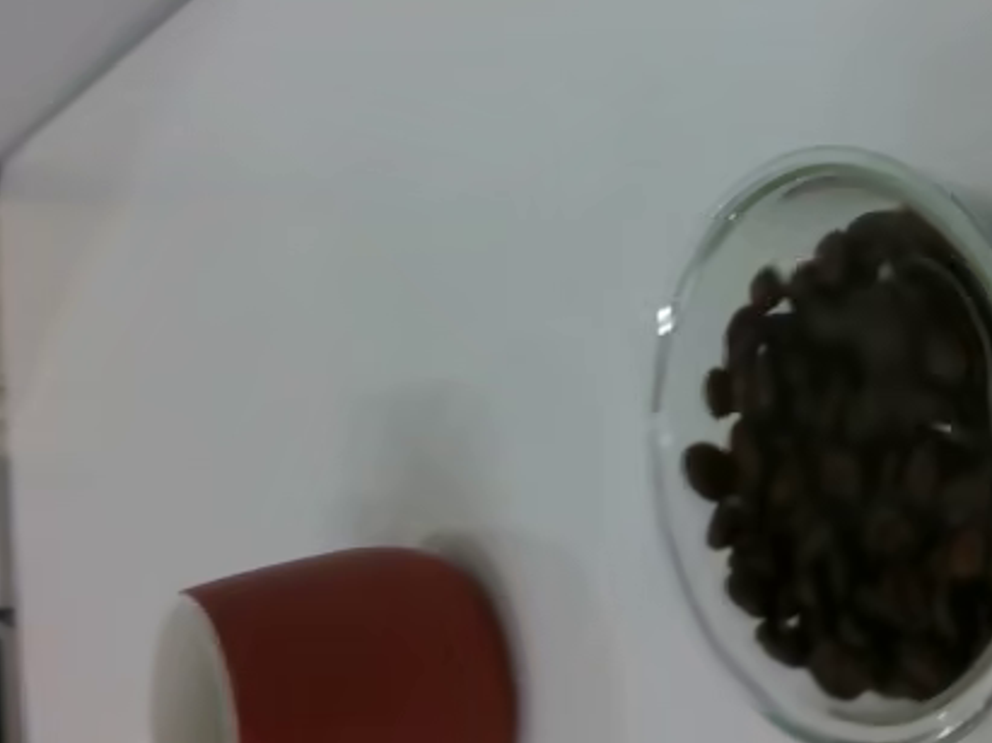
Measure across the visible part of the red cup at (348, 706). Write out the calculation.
True span ≈ 10.9 cm
Edge pixels: (155, 732), (512, 684)
Span in pixels = √((512 - 155)² + (732 - 684)²) = 360 px
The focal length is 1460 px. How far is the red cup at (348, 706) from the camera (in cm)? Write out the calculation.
Distance = focal length × true span / span in pixels = 1460 × 10.9 / 360 = 44.2 cm
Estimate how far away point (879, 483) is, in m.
0.21
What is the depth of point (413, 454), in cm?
49.0
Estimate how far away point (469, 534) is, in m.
0.46
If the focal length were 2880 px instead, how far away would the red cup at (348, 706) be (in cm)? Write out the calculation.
Distance = focal length × true span / span in pixels = 2880 × 10.9 / 360 = 87.2 cm
